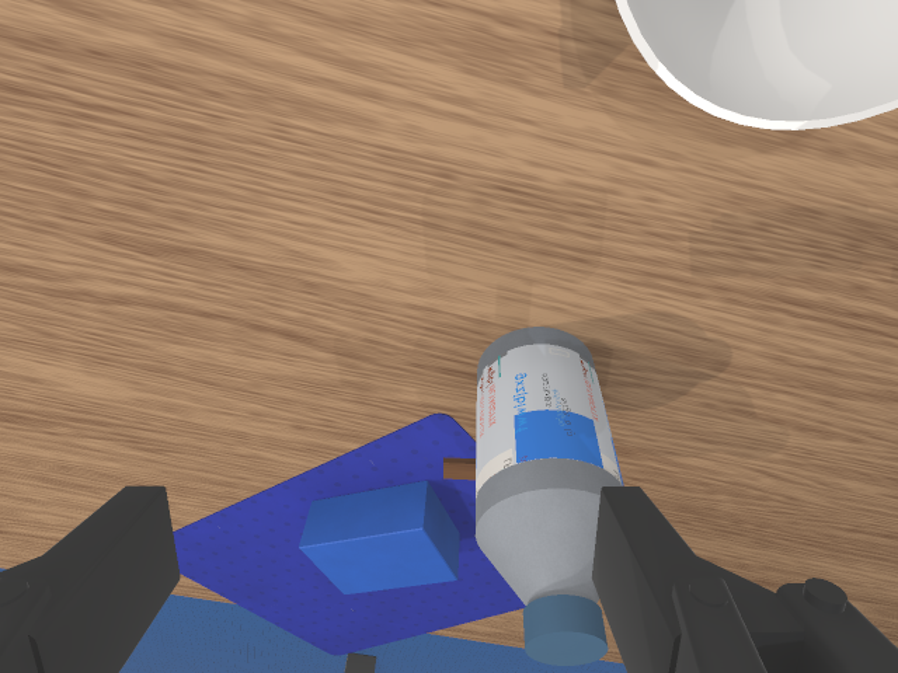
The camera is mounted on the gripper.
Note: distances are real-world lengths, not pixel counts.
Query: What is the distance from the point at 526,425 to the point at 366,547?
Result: 19.0 cm.
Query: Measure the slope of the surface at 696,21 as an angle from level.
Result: 64 degrees.
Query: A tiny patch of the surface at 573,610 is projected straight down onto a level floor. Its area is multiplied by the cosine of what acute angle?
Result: 90 degrees.
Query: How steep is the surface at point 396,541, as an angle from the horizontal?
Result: 0 degrees.
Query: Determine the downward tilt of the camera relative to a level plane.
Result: 51 degrees.
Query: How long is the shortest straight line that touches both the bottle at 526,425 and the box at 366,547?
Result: 9.0 cm.
